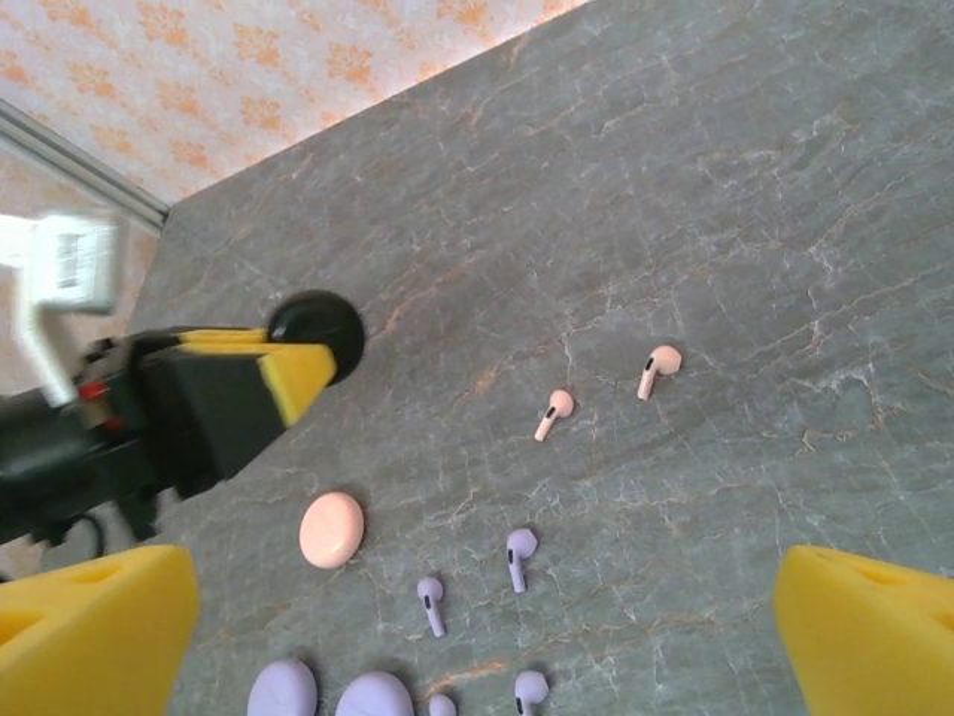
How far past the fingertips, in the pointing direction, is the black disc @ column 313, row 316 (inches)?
8 inches.
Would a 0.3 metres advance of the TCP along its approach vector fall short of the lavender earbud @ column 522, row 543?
No.
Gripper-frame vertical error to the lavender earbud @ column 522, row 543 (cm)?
Down 16 centimetres.
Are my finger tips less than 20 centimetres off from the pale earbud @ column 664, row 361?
No.
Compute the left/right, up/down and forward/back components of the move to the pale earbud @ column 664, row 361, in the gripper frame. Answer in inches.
Right 4 inches, down 3 inches, forward 8 inches.
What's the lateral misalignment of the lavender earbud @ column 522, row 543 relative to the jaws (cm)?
Right 2 centimetres.
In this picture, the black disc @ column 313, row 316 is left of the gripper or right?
Left.
